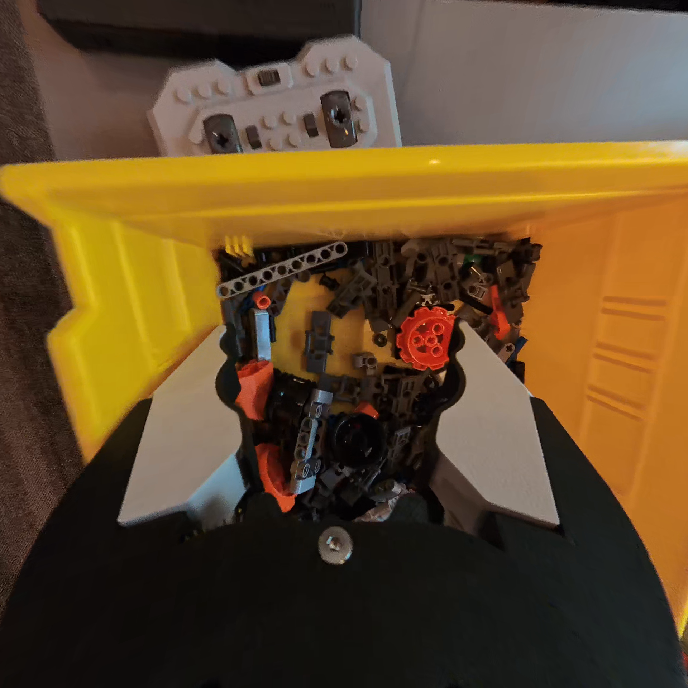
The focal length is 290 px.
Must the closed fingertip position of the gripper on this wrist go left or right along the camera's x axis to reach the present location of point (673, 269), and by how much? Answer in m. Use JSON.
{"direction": "right", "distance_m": 0.134}

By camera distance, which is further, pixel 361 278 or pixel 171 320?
pixel 361 278

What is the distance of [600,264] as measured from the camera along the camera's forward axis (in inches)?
5.59

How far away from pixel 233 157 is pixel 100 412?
73 mm

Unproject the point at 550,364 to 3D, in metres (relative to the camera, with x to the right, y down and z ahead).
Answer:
(0.125, 0.012, 0.175)

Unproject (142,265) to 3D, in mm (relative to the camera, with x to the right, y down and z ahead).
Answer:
(-67, -26, 96)

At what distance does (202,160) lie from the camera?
6.3 cm

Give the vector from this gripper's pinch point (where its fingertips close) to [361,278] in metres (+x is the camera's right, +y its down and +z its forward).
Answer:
(0.011, -0.022, 0.009)

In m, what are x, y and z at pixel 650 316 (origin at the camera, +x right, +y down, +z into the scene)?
(0.134, -0.012, 0.126)

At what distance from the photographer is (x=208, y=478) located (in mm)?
64

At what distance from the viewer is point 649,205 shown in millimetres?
119

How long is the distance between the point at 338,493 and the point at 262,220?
159 mm

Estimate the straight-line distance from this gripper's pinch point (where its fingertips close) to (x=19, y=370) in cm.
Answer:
115.3

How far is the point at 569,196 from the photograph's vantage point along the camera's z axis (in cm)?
10.2

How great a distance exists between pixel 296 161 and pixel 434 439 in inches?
2.93

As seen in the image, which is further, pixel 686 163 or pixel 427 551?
pixel 686 163

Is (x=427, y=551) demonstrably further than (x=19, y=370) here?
No

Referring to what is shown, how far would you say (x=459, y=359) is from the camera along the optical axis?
10.1cm

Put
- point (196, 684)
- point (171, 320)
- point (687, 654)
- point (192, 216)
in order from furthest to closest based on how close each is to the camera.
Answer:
1. point (687, 654)
2. point (171, 320)
3. point (192, 216)
4. point (196, 684)

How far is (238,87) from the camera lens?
117 millimetres

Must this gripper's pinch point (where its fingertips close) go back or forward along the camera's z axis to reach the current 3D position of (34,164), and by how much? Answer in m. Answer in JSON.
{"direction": "back", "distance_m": 0.093}

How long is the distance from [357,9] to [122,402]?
18.2 cm

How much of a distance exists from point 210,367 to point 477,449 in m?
0.085

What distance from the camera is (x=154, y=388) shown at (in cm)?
9.9

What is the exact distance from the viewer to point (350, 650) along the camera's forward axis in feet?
0.130

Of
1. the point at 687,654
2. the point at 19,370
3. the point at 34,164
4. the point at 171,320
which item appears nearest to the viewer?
the point at 34,164

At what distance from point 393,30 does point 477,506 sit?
210 mm
